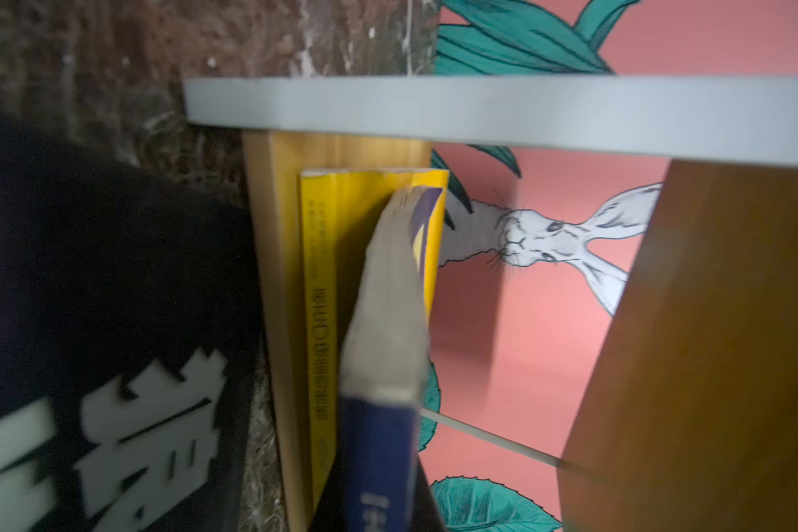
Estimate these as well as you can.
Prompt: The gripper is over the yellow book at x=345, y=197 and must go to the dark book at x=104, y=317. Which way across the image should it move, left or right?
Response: left

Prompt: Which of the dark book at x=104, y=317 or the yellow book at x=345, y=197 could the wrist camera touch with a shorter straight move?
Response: the dark book

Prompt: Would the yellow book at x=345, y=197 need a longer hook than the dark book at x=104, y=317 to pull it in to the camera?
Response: yes

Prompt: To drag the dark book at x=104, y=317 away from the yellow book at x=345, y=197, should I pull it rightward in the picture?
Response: no

